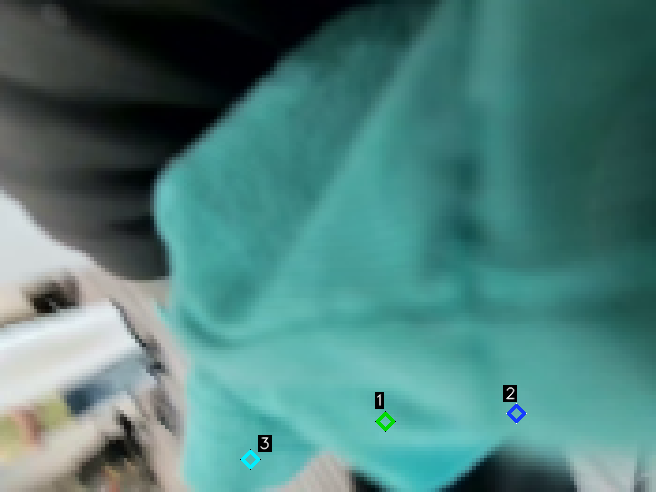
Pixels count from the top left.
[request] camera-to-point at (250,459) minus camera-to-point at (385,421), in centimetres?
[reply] Approximately 2.7 cm
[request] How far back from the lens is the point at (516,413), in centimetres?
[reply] Approximately 5.7 cm
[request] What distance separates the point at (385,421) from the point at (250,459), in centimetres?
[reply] Approximately 5.4 cm
